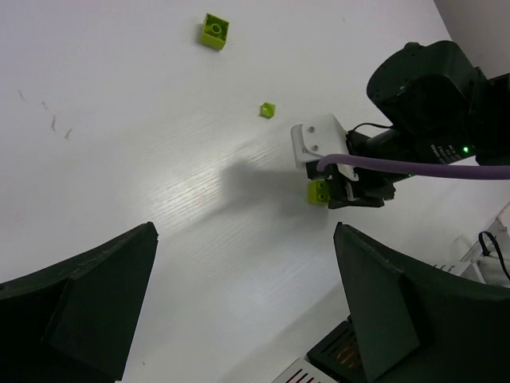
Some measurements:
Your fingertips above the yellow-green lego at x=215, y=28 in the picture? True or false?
False.

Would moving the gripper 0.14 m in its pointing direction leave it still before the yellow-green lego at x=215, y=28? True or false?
True

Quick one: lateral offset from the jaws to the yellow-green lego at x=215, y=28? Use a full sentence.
Measured left/right from the fingertips, the yellow-green lego at x=215, y=28 sits 0.046 m left.

